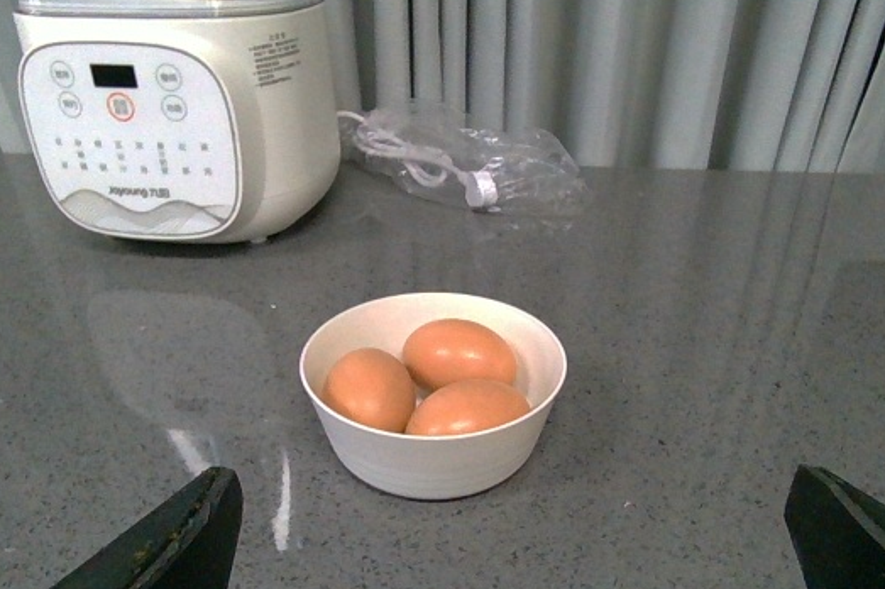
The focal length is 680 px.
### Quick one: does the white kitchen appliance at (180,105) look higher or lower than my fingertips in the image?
higher

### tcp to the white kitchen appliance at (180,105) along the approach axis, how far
0.368 m

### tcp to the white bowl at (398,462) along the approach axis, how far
0.130 m

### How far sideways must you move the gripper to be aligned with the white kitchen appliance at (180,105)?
left: 0.180 m

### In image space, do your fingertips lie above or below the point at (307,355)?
below

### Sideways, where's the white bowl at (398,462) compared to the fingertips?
left: 0.027 m

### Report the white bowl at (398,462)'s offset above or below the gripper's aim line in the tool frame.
down: 0.107 m

